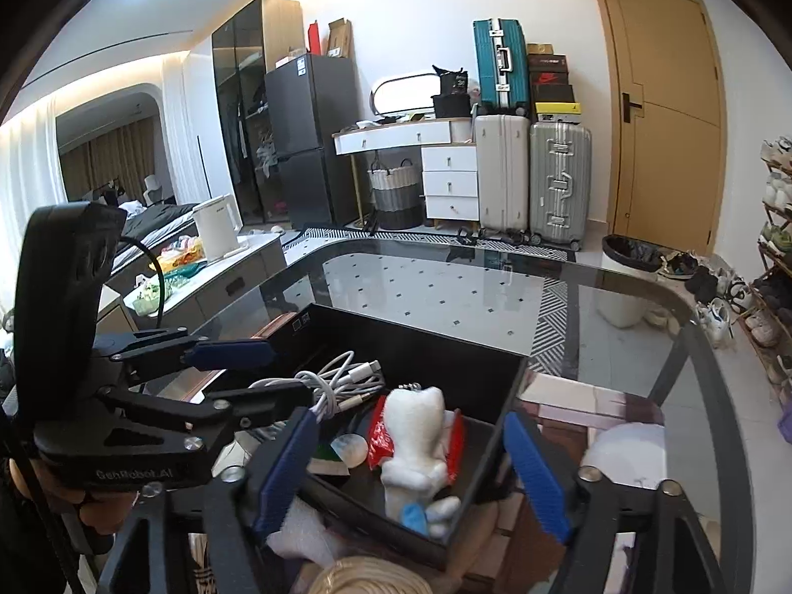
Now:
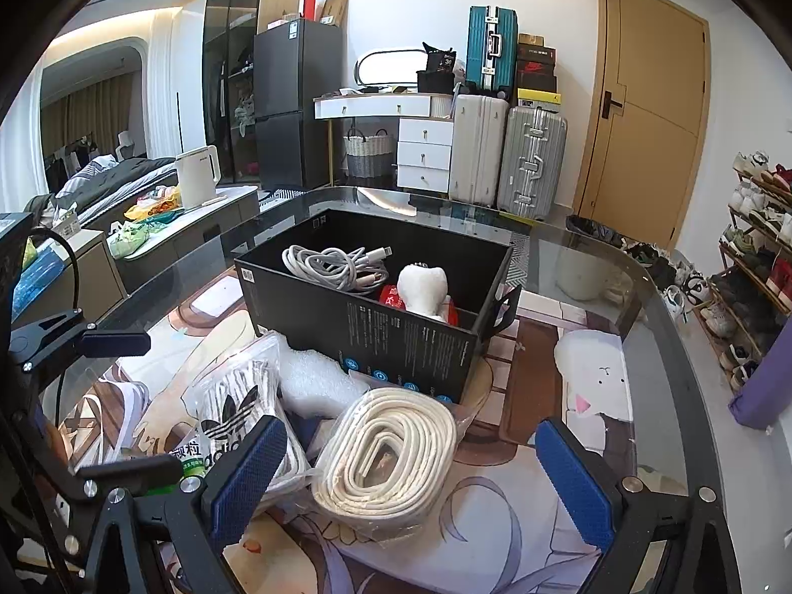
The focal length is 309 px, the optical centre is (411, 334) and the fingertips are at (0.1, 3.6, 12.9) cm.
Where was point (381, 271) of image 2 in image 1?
[369, 388]
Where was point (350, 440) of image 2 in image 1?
out of view
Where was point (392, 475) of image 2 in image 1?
out of view
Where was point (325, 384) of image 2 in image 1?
[300, 537]
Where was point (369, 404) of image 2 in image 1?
[338, 576]
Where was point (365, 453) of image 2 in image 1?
out of view
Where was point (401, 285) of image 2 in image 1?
[386, 420]
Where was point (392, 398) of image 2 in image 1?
[363, 572]
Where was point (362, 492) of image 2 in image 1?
out of view
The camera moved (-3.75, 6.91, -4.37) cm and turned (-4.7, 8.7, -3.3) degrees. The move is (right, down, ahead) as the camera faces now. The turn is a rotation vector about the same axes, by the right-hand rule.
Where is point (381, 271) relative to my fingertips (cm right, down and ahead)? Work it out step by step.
In image 1: (369, 388)
Lens distortion: small
Corrected for the turn = (369, 388) rotated by (4.7, -8.7, 3.3) degrees = (318, 360)
Disparity in y = 360 − 271 = 89 px
Pixels from centre = 360 − 334 = 26 px
Depth = (focal length × move down − pixels from centre × move ahead) ÷ disparity = (309 × 6.91 − 26 × (-4.37)) ÷ 89 = (2135.19 − (-113.62)) ÷ 89 = 2248.81 ÷ 89 = 25.3 cm
Right of the camera = (x − centre x) × depth ÷ focal length = (381 − 411) × 25.3 ÷ 309 = -2.5 cm
Down from the camera = (y − centre y) × depth ÷ focal length = (271 − 334) × 25.3 ÷ 309 = -5.2 cm
Offset = (right, down, depth) − fingertips = (-2.5, -5.2, 25.3) − (0.1, 3.6, 12.9) = (-2.6, -8.8, 12.4) cm
Between the fingers? no
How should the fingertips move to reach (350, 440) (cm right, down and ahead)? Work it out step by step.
In image 1: out of view, so can't triangulate
Estimated depth ≈ 14.5 cm
Right of the camera ≈ -3.0 cm
Down from the camera ≈ 5.3 cm
Offset = (right, down, depth) − fingertips = (-3.0, 5.3, 14.5) − (0.1, 3.6, 12.9) = (-3.1, 1.7, 1.6) cm
Between the fingers? no
